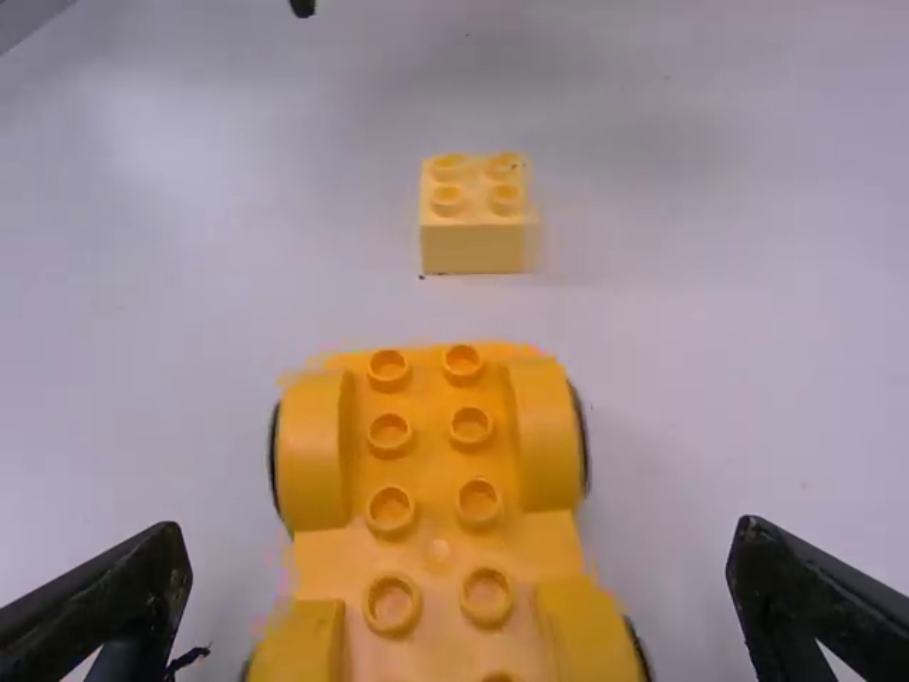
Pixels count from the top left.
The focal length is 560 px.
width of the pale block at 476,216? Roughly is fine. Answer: 3 centimeters
